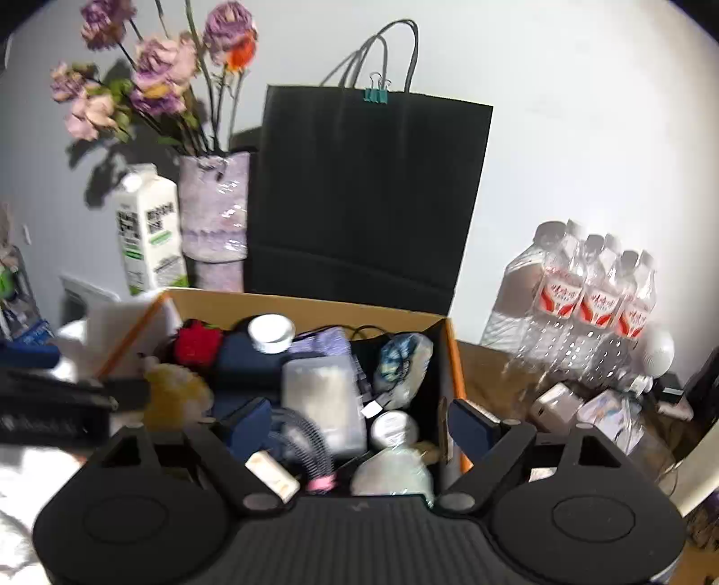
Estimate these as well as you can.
[request] To tow the yellow plush closer to the centre of the photo, which side of it should the rope be tied to, right or left?
[reply] right
[request] If the yellow plush is ranked as less distant from the camera than the red fluffy ball, is that ranking correct or wrong?
[reply] correct
[request] Suppose someone pokes the red fluffy ball so it slides left in the picture; does it go away from the centre or toward the centre of the frame?
[reply] away from the centre
[request] If a printed copy of the photo were rotated by 180 degrees once, where would the red fluffy ball be, left or right?
[reply] right
[request] If the camera's near clipping plane were pushed steadily outward, which of the yellow plush or the red fluffy ball would get clipped first?
[reply] the yellow plush
